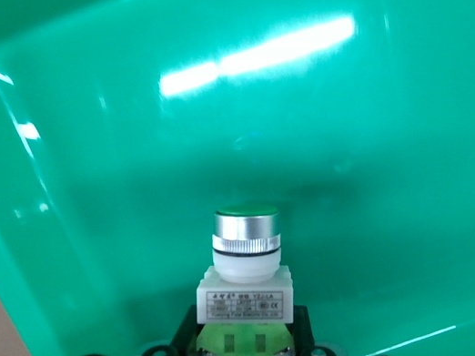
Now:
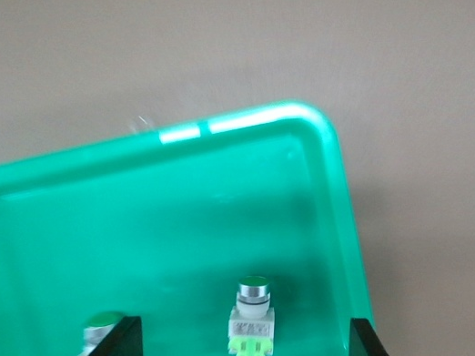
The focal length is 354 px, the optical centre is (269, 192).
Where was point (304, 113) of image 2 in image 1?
out of view
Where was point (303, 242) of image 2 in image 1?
out of view
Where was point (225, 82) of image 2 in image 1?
out of view
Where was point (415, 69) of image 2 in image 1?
out of view
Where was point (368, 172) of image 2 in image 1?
out of view
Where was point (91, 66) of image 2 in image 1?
out of view
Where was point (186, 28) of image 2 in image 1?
out of view
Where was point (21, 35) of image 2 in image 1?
out of view
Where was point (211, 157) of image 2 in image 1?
out of view
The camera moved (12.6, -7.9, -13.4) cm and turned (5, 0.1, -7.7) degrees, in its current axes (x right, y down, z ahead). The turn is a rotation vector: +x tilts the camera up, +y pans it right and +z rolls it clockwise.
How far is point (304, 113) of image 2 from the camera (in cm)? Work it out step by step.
Match in image 1: out of view, so can't triangulate
Depth ≈ 26.8 cm
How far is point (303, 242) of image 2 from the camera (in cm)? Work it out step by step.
Match in image 1: out of view, so can't triangulate
Depth ≈ 30.7 cm
